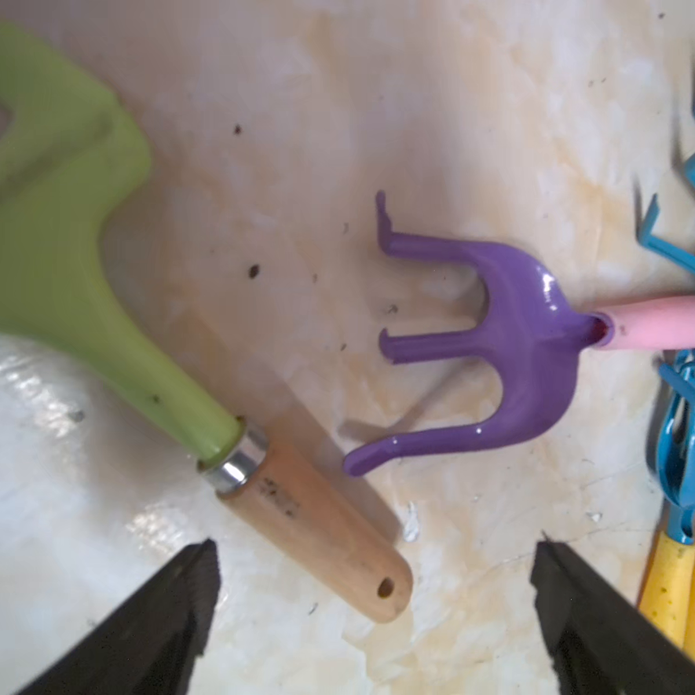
the wooden handle at (322,528) left/right of gripper:
Left
tool-frame move to the pink handle at (675,324):
Right 14 cm, up 2 cm, forward 10 cm
fingertip approach distance the wooden handle at (322,528):
2 cm
